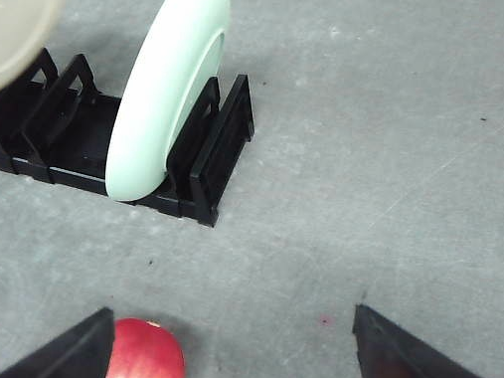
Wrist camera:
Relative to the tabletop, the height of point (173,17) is 0.189 m.
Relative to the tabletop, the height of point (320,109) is 0.000 m.
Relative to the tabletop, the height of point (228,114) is 0.077 m.
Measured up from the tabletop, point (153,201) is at 0.015 m.
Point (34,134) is 0.066 m above the tabletop.
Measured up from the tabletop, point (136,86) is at 0.170 m.
